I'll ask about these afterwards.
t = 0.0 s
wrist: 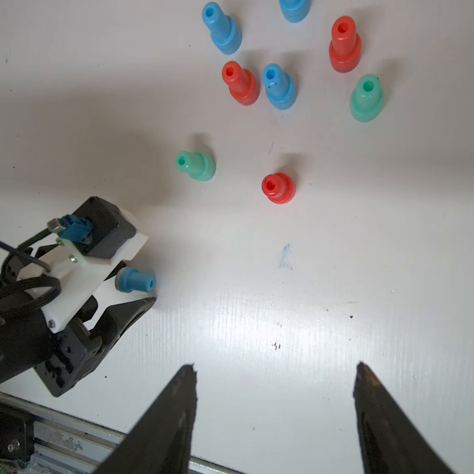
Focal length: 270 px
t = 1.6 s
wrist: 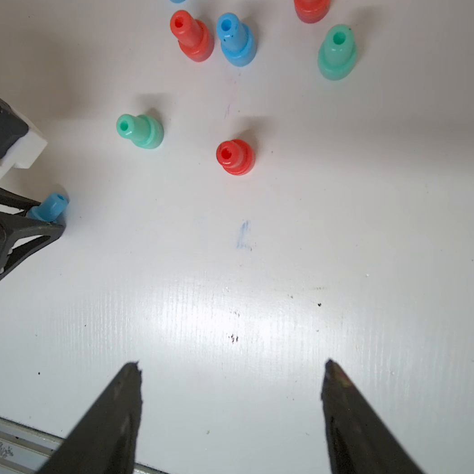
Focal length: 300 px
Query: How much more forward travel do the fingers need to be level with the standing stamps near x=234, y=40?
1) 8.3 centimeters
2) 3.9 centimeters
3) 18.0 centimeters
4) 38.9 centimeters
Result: 3
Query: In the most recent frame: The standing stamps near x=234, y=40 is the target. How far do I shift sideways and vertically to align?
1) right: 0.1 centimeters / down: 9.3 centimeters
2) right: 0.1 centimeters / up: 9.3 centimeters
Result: 2
